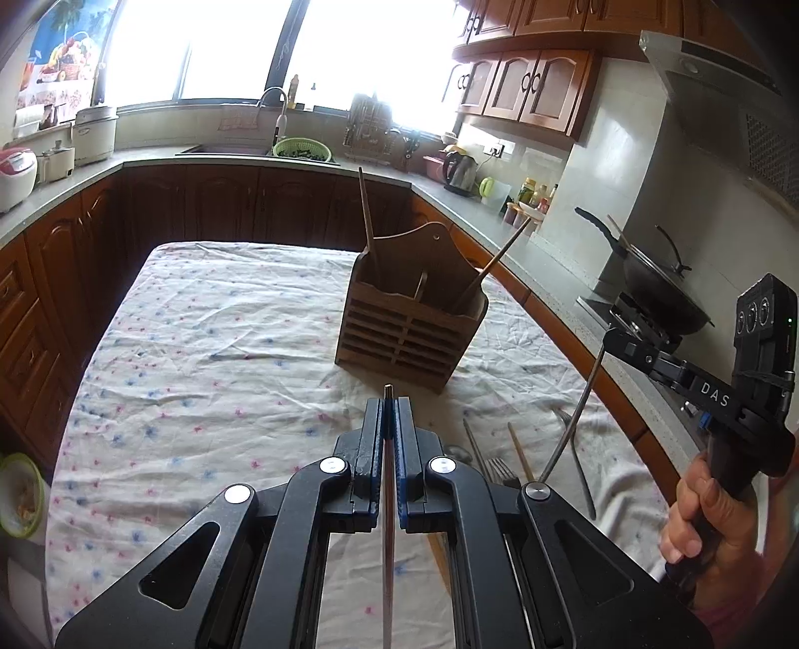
Prompt: Under the rule 'ignore the wooden handle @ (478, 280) unless it is the nearer of it and the wok to the lens', is the wooden handle ignored?
Response: no

Prompt: If depth is the z coordinate along the optical axis, pointing away from the lens, is the depth of the wok higher than that of the wooden handle?
Response: yes

Prompt: Splitting the image down the middle, would the left piece hold less or more of the wok than the right piece?
Response: less

Prompt: Is it untrue that the wok is not right of the wooden handle?
Response: yes

